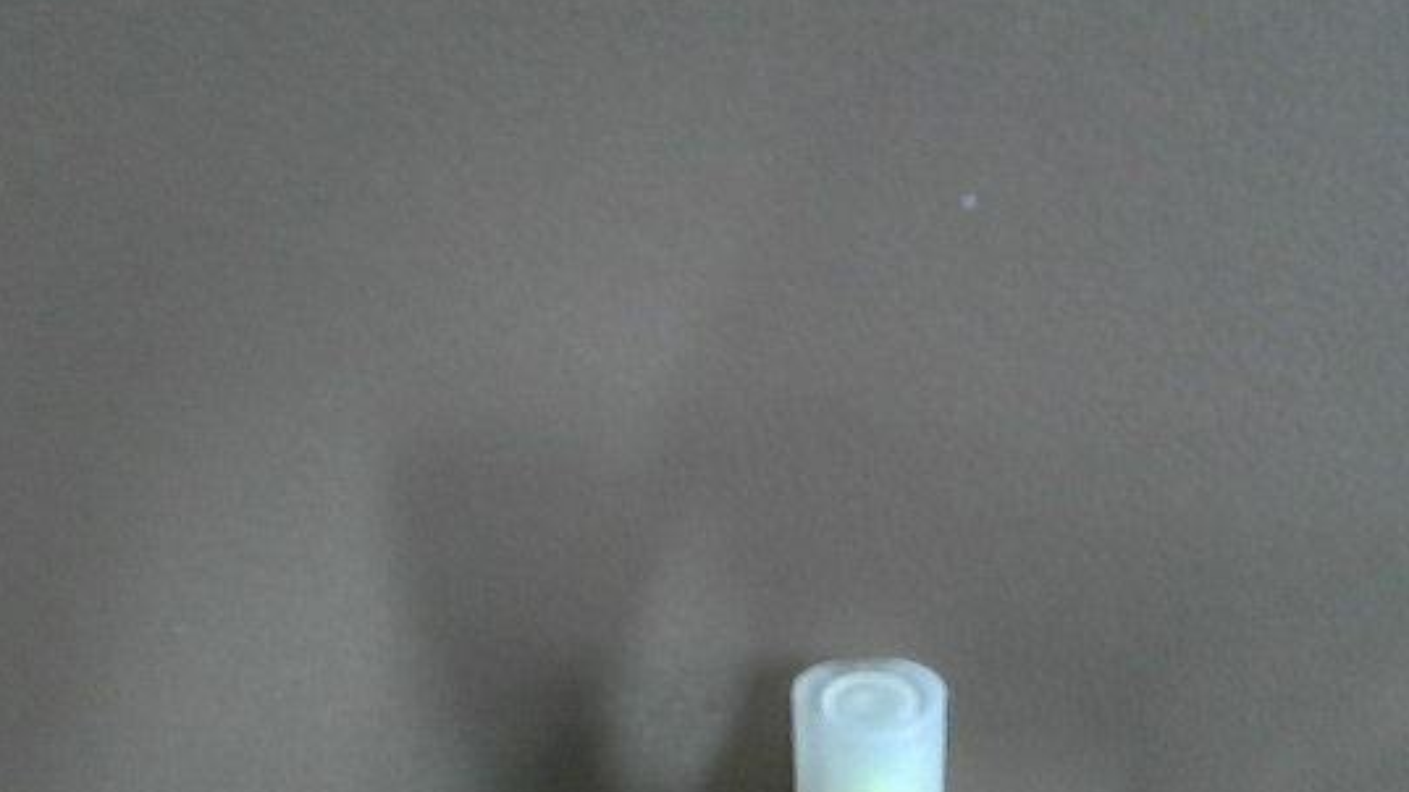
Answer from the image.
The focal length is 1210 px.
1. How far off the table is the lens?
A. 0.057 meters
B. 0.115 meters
B
